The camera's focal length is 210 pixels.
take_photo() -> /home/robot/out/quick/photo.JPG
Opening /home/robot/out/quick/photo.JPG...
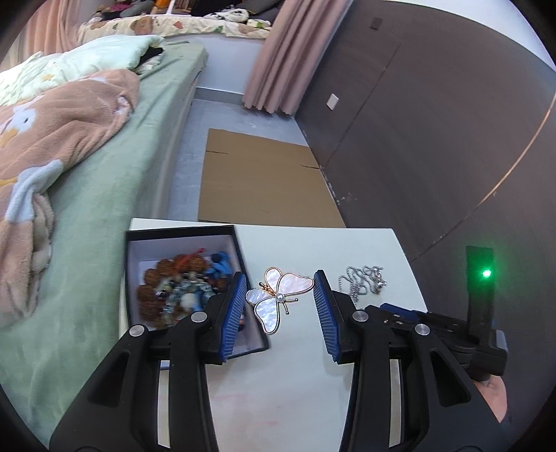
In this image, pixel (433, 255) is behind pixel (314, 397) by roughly 41.6 centimetres.
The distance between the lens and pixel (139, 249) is 17.0 centimetres.
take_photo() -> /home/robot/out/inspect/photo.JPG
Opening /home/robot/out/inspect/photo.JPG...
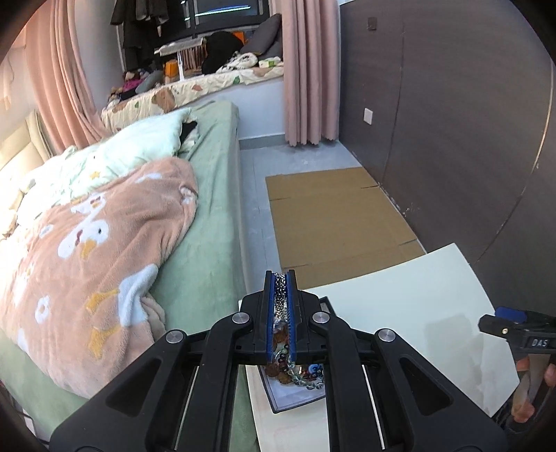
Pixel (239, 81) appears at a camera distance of 127.5 centimetres.
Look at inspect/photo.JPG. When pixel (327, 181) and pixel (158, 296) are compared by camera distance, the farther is pixel (327, 181).
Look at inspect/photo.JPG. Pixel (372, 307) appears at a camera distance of 28.7 centimetres.
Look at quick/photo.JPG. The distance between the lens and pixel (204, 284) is 17.4 centimetres.
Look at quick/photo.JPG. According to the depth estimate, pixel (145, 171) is 30.4 centimetres from the camera.
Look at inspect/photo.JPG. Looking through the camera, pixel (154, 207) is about 40.5 centimetres away.
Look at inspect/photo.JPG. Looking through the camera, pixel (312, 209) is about 110.8 centimetres away.
